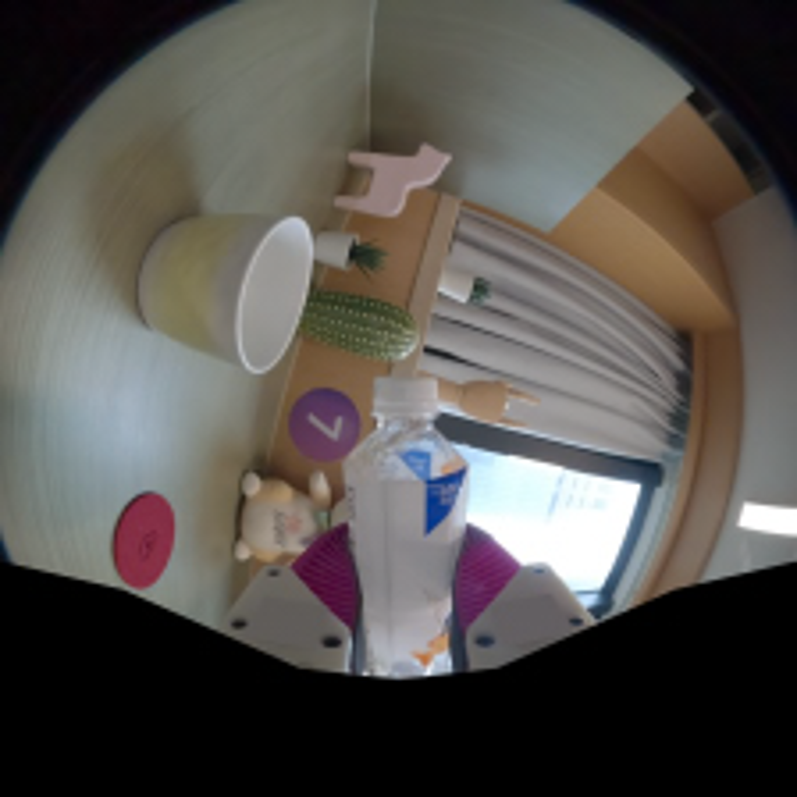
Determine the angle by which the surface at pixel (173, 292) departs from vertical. roughly 6 degrees
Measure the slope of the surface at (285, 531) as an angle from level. roughly 74 degrees
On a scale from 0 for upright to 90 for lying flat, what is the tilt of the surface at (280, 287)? roughly 25 degrees
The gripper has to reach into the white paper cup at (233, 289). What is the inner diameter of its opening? roughly 8.6cm
